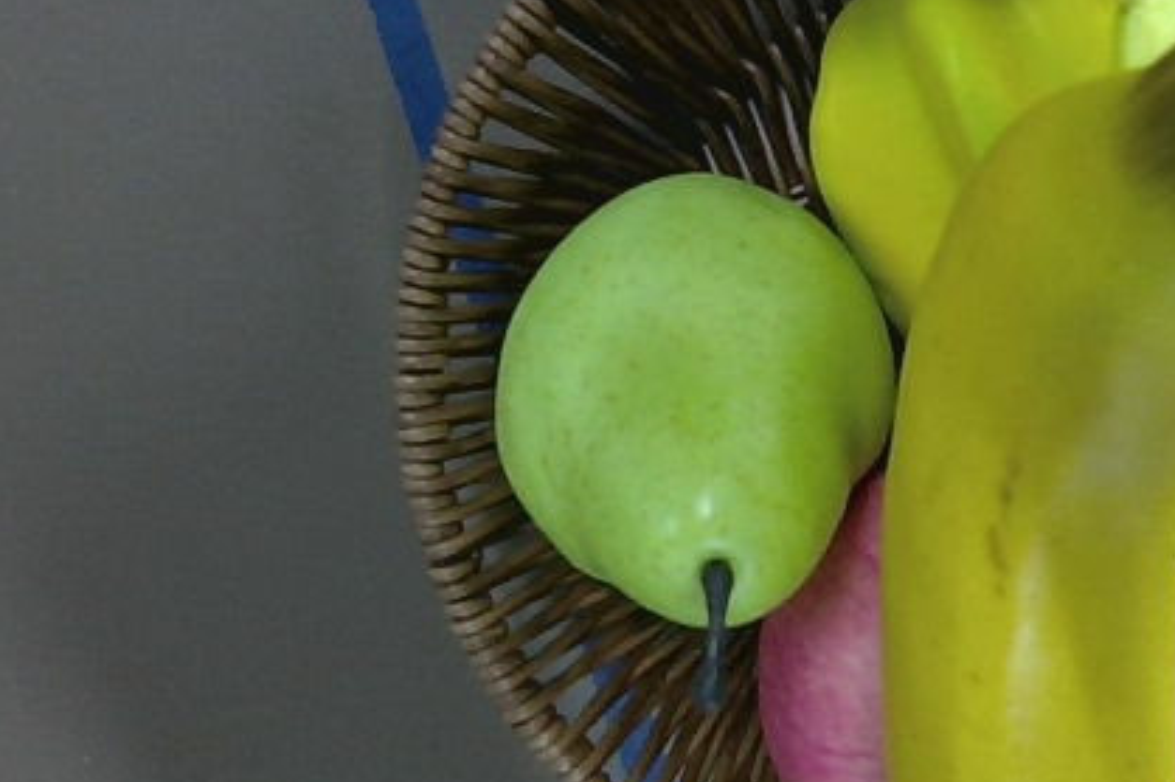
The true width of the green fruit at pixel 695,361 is 7 centimetres.
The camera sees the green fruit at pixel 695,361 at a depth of 20 centimetres.
